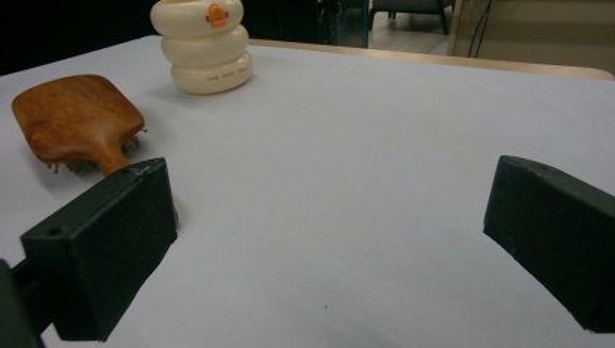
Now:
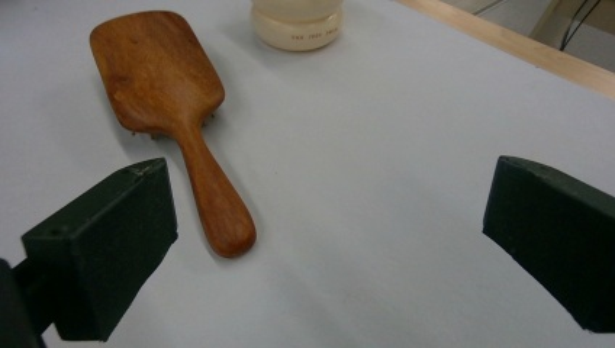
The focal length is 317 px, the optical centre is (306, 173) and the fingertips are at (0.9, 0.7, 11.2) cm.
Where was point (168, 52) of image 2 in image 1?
[87, 97]
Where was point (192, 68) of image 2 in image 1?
[110, 105]
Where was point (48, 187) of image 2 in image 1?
out of view
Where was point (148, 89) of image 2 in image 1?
[66, 124]
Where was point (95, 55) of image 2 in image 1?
[15, 114]
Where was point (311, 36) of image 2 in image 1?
[224, 75]
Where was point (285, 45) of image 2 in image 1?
[203, 89]
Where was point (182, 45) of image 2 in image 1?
[100, 92]
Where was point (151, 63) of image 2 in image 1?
[70, 106]
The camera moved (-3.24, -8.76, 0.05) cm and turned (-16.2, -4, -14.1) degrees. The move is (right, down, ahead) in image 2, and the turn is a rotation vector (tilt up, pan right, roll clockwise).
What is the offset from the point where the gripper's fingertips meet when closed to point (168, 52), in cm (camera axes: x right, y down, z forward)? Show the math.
In image 1: (87, 97)
Lens distortion: small
With the camera's turn undone = (87, 97) rotated by (16.2, 4, 14.1) degrees = (129, -57)
Disparity in y = -57 - 52 = -109 px
Pixels from centre = -57 - 173 = -230 px
Depth = (focal length · move down - pixels from centre · move ahead) / disparity = (317 · (-8.76) - (-230) · 0.05) / (-109) = (-2776.92 - (-11.5)) / (-109) = -2765.42 / (-109) = 25.4 cm
Right of the camera ≈ -11.2 cm
Down from the camera ≈ -9.8 cm
Offset = (right, down, depth) - fingertips = (-11.2, -9.8, 25.4) - (0.9, 0.7, 11.2) = (-12.1, -10.5, 14.2) cm
Between the fingers? no
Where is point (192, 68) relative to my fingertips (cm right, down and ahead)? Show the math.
In image 1: (110, 105)
Lens distortion: small
With the camera's turn undone = (110, 105) rotated by (16.2, 4, 14.1) degrees = (152, -42)
Disparity in y = -42 - 68 = -110 px
Pixels from centre = -42 - 173 = -215 px
Depth = (focal length · move down - pixels from centre · move ahead) / disparity = (317 · (-8.76) - (-215) · 0.05) / (-110) = (-2776.92 - (-10.75)) / (-110) = -2766.17 / (-110) = 25.1 cm
Right of the camera = (x - centre x) · depth / focal length = (192 - 306) · 25.1 / 317 = -9.0 cm
Down from the camera = (y - centre y) · depth / focal length = (68 - 173) · 25.1 / 317 = -8.3 cm
Offset = (right, down, depth) - fingertips = (-9.0, -8.3, 25.1) - (0.9, 0.7, 11.2) = (-9.9, -9.0, 13.9) cm
Between the fingers? no
